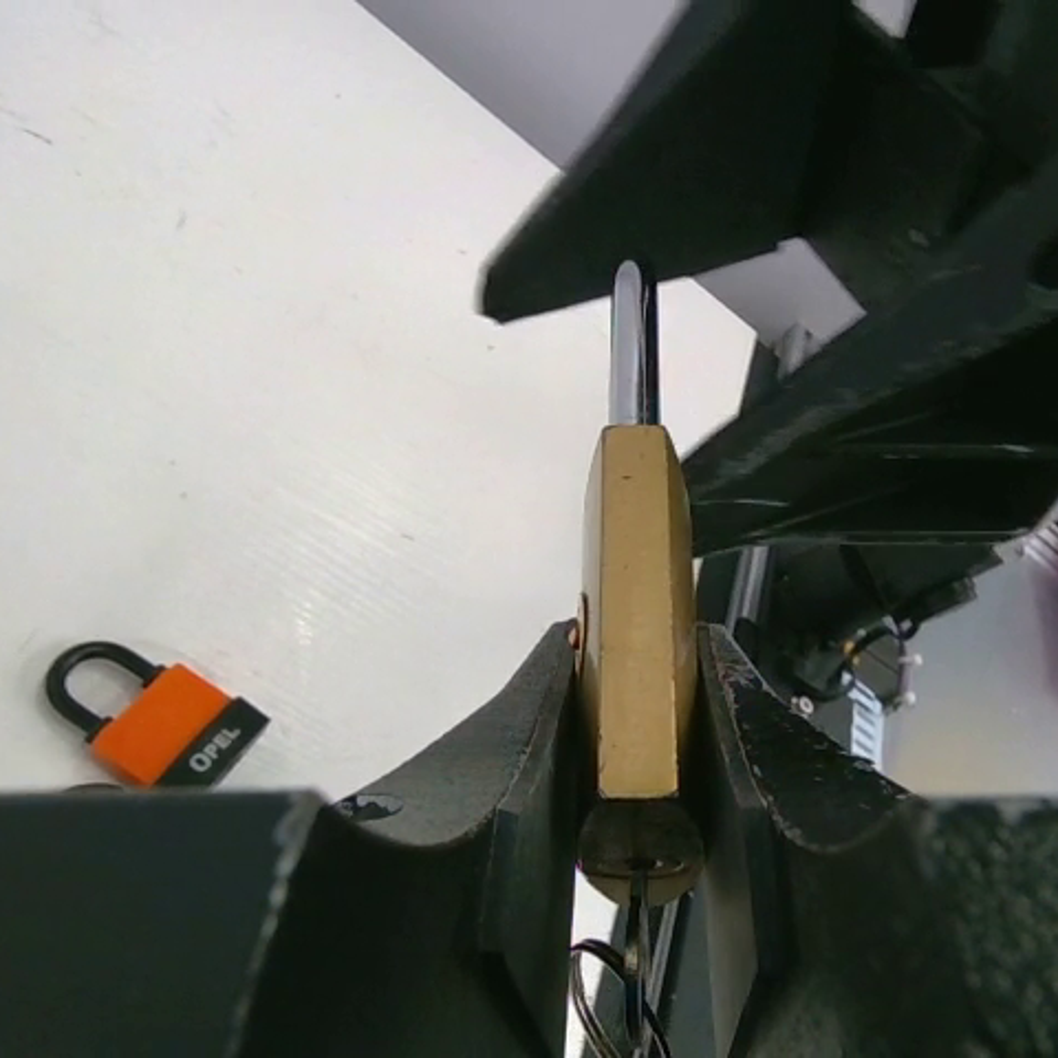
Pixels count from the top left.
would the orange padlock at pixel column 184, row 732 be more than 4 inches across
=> No.
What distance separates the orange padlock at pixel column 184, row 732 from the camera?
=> It's roughly 310 millimetres from the lens.
